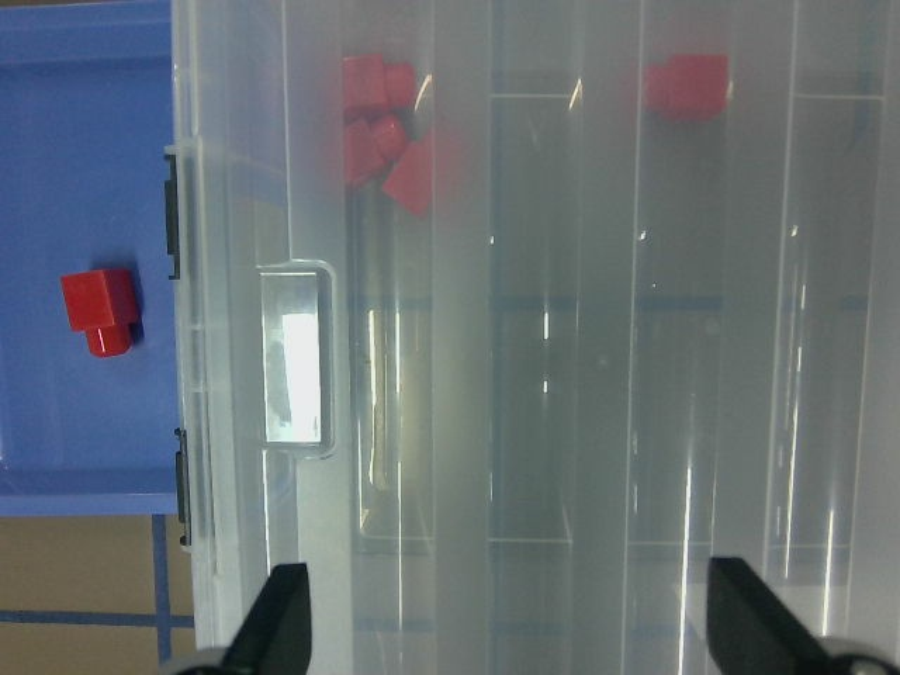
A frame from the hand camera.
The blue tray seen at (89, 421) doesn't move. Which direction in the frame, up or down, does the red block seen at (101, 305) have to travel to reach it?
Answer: Down
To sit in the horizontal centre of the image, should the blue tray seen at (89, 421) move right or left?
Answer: Right
